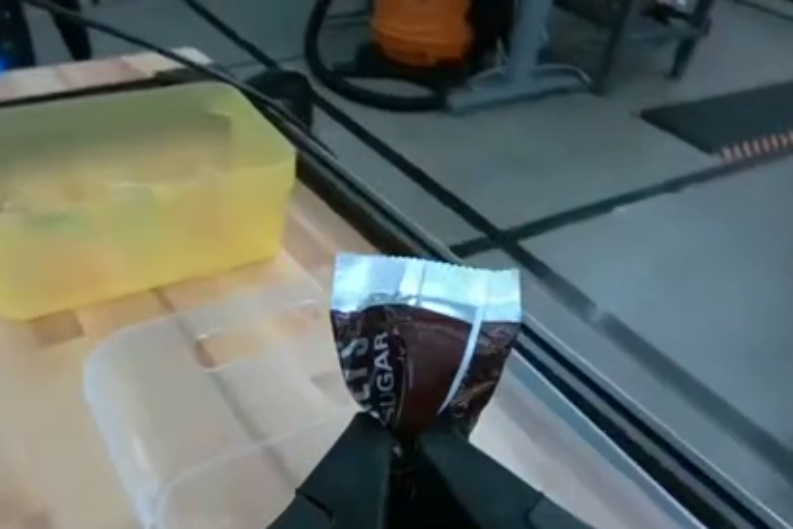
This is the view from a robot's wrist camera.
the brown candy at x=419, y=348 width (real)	0.028 m
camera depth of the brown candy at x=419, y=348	0.100 m
